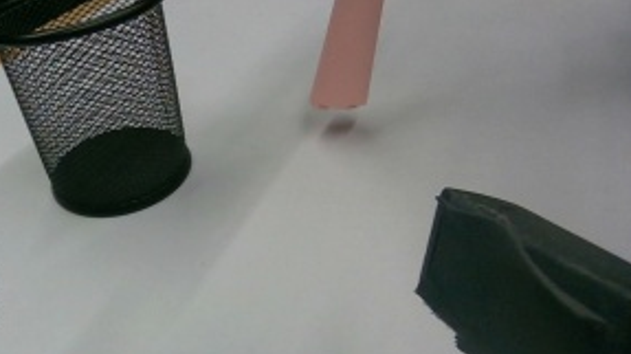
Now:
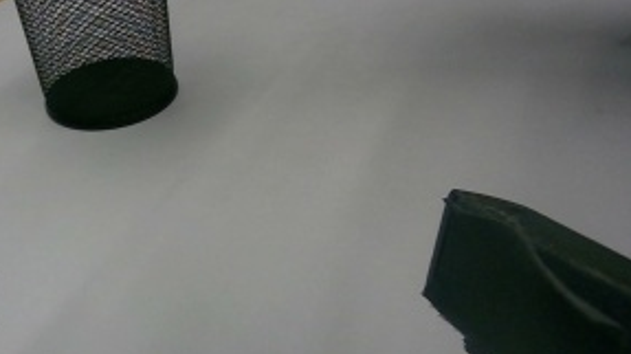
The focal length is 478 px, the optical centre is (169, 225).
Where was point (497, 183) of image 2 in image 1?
hidden
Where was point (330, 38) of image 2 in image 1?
hidden
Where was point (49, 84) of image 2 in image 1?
[53, 165]
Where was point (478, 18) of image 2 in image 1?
[512, 58]
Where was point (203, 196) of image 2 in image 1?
[224, 301]
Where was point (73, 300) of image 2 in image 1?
out of view
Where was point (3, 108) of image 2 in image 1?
[8, 189]
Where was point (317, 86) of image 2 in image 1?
[342, 152]
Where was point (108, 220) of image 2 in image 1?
[121, 335]
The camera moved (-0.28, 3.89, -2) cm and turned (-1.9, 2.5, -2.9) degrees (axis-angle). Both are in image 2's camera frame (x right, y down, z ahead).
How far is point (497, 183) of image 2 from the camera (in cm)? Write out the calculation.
In image 1: hidden, so can't triangulate
Depth by eye ≈ 20.4 cm
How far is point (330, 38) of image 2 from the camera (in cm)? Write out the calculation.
In image 1: hidden, so can't triangulate
Depth by eye ≈ 33.3 cm
